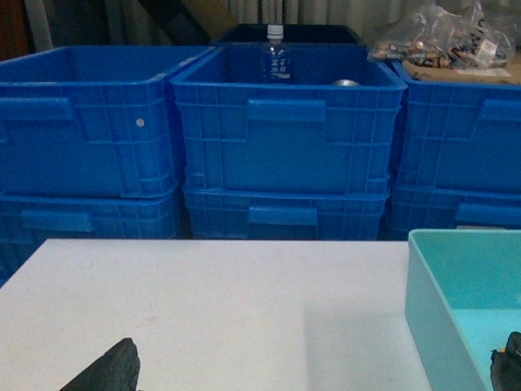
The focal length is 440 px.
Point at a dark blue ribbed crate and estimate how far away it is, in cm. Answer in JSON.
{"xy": [221, 214], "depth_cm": 67.8}
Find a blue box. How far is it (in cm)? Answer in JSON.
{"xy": [75, 121], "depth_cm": 56.7}
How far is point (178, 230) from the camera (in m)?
0.69
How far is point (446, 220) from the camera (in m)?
0.70
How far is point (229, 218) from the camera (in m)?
0.68
